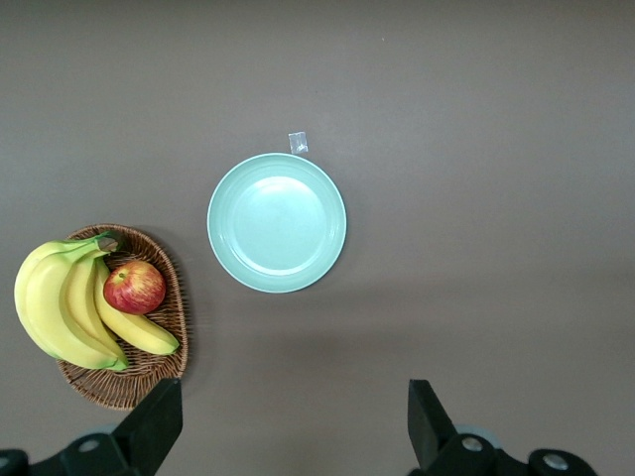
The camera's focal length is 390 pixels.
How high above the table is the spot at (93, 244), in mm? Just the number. 86
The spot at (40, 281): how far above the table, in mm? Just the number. 117
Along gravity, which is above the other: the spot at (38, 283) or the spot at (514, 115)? spot at (38, 283)
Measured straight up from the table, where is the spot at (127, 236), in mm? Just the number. 26
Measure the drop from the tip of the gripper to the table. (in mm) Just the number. 407
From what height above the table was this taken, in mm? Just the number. 564
